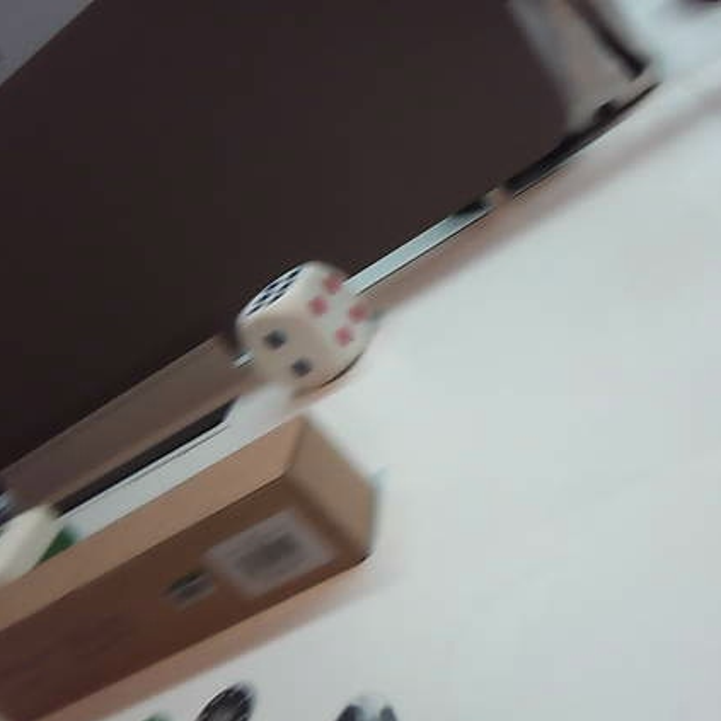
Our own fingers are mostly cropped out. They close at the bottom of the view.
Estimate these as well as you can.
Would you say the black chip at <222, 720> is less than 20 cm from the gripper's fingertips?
No
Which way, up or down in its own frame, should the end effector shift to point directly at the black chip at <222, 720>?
Down
